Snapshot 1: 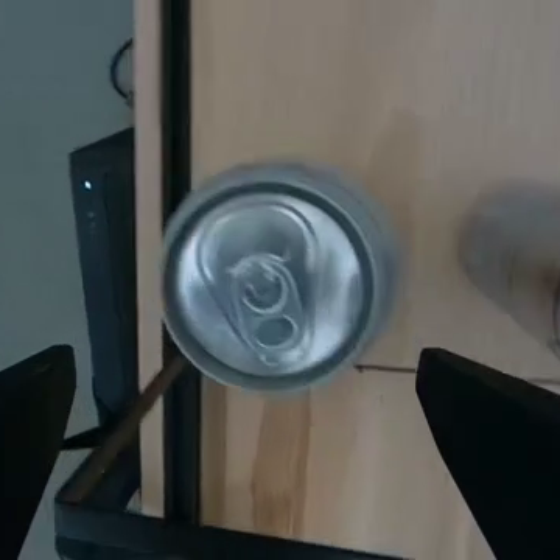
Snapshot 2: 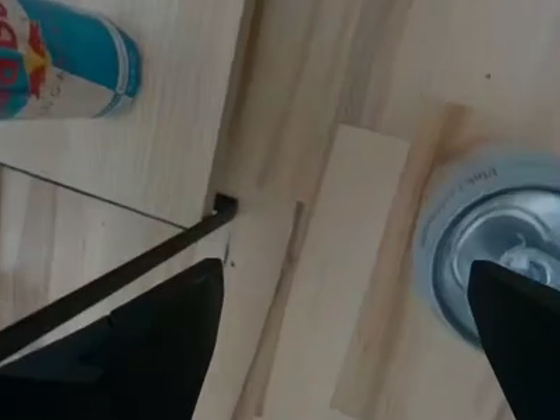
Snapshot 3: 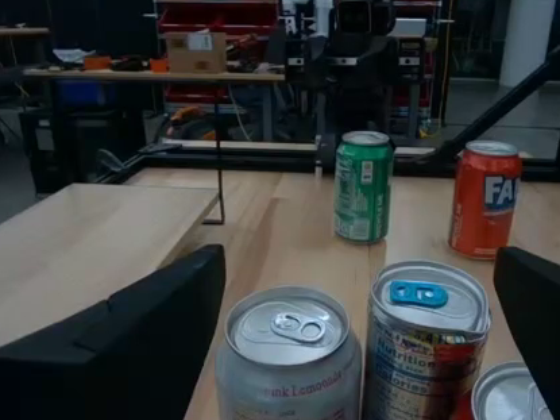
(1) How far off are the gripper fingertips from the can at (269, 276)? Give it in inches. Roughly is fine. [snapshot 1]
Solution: 1 inch
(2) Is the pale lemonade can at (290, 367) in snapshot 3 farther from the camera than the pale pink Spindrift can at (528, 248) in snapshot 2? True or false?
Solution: true
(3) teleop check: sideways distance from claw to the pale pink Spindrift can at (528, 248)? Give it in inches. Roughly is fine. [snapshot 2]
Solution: right: 2 inches
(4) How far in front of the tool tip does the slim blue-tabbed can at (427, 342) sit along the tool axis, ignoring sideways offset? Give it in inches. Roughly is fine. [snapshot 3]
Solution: 2 inches
